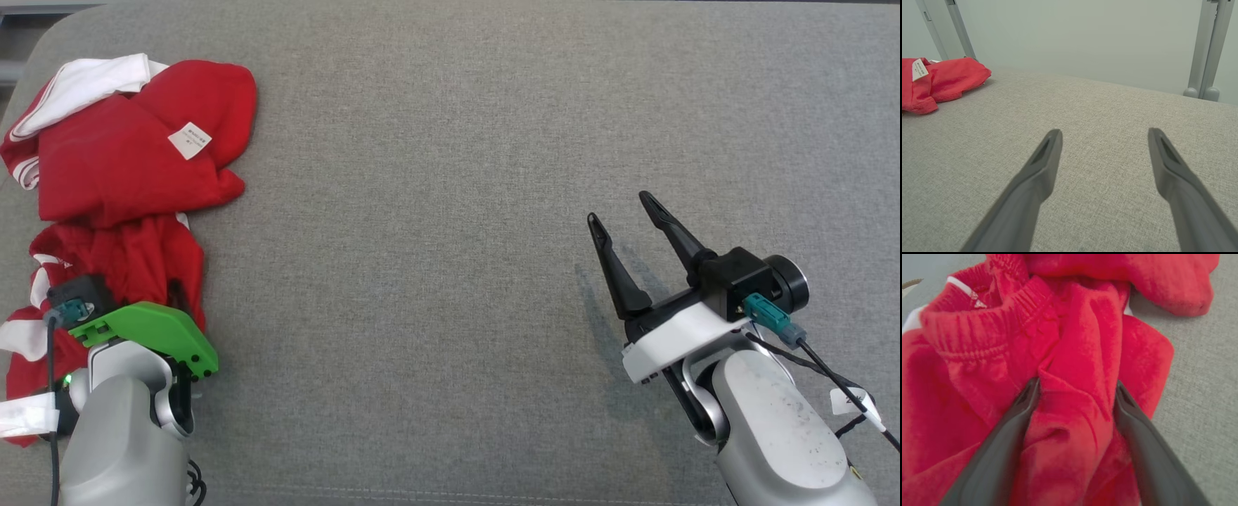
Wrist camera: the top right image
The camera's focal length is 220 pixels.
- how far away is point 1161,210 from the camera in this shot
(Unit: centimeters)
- 16.3 cm
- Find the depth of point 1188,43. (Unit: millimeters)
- 514 mm
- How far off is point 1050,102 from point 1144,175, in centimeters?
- 18.6 cm
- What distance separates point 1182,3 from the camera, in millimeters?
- 475 mm
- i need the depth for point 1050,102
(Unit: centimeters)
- 32.9 cm
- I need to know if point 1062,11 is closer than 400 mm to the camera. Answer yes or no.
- no
